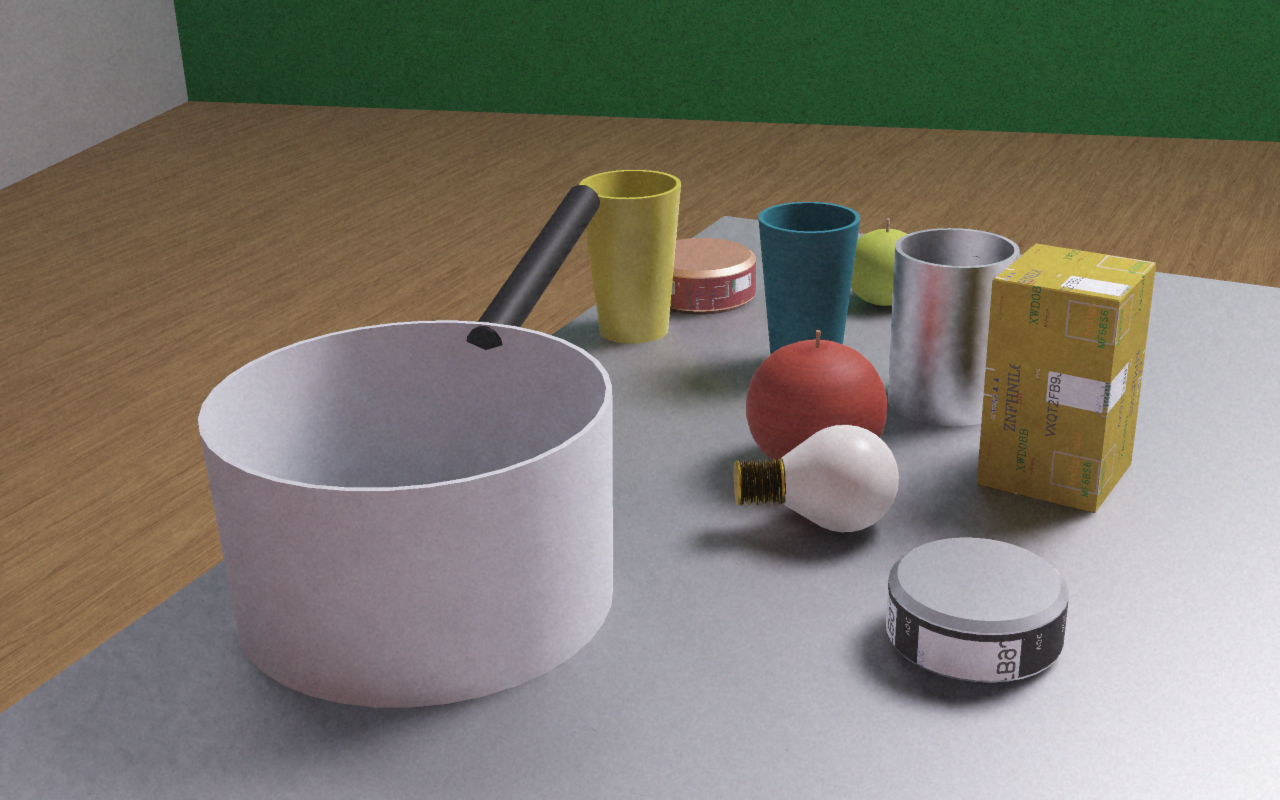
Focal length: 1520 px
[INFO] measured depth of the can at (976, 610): 70.6 centimeters
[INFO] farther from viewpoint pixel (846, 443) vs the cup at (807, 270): the cup at (807, 270)
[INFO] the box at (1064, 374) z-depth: 83.8 centimeters
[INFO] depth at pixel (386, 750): 67.8 centimeters
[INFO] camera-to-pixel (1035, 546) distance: 82.7 centimeters
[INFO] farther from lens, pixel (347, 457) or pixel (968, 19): pixel (968, 19)
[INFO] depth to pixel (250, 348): 291.0 centimeters
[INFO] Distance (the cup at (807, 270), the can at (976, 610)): 34.7 centimeters
